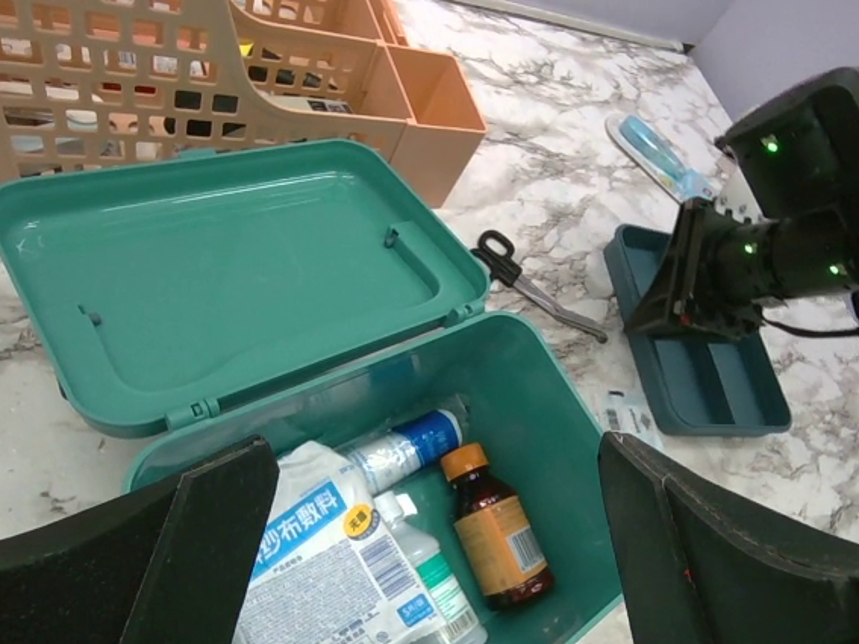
the blue-white tube near (406, 446) to the white pouch near (324, 576) straight line (centimeters)	11
direct distance the brown bottle near (497, 531)–the box near (565, 411) (centimeters)	9
the brown bottle width (centimeters)	4
larger camera distance the brown bottle or the white pouch	brown bottle
